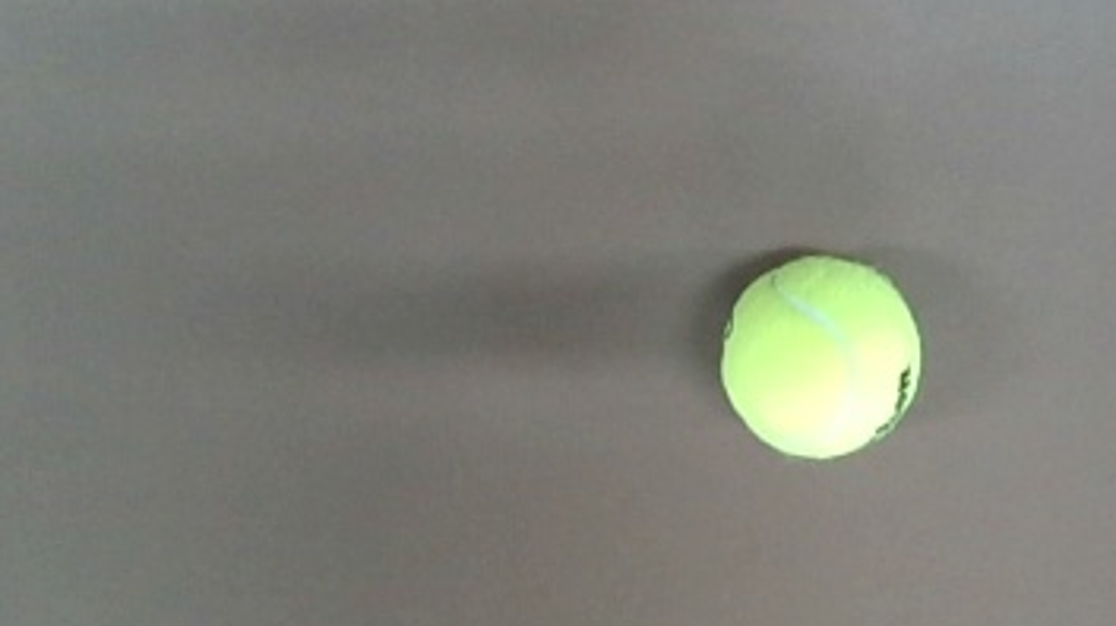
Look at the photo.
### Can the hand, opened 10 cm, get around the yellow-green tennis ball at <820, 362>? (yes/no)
Yes

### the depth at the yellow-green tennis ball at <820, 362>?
38.9 cm

